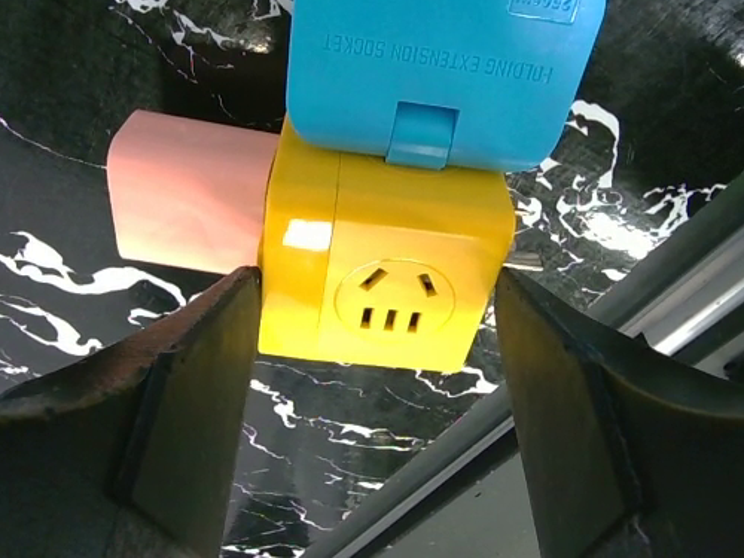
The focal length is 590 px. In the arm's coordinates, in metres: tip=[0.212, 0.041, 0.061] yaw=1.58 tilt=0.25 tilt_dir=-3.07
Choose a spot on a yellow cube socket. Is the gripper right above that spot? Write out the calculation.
Yellow cube socket: at (383, 253)
Where the gripper would land: (377, 282)
Gap right in the image ~ 0.002 m
Gap up in the image ~ 0.013 m
Image right, in the arm's axes = (cos(yaw), sin(yaw)) = (cos(1.58), sin(1.58)) = (-0.009, 1.000)
Image up, in the arm's axes = (-sin(yaw), cos(yaw)) = (-1.000, -0.009)
Move = gap right * image right + gap up * image up = 0.002 * (-0.009, 1.000) + 0.013 * (-1.000, -0.009) = (-0.013, 0.002) m
New position = tip + move = (0.212, 0.041) + (-0.013, 0.002) = (0.199, 0.043) m
Length of the move = sqrt((-0.013)**2 + 0.002**2) = 0.013 m
Lined up (within 0.02 m)? 0.013 < 0.02, so yes
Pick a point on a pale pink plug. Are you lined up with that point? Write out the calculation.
Pale pink plug: at (188, 179)
Where the gripper would land: (377, 282)
Gap right in the image ~ -0.049 m
Gap up in the image ~ 0.021 m
Image right, in the arm's axes = (cos(yaw), sin(yaw)) = (cos(1.58), sin(1.58)) = (-0.009, 1.000)
Image up, in the arm's axes = (-sin(yaw), cos(yaw)) = (-1.000, -0.009)
Move = gap right * image right + gap up * image up = -0.049 * (-0.009, 1.000) + 0.021 * (-1.000, -0.009) = (-0.021, -0.049) m
New position = tip + move = (0.212, 0.041) + (-0.021, -0.049) = (0.191, -0.008) m
Length of the move = sqrt((-0.021)**2 + (-0.049)**2) = 0.053 m
Lined up (within 0.02 m)? 0.053 >= 0.02, so no
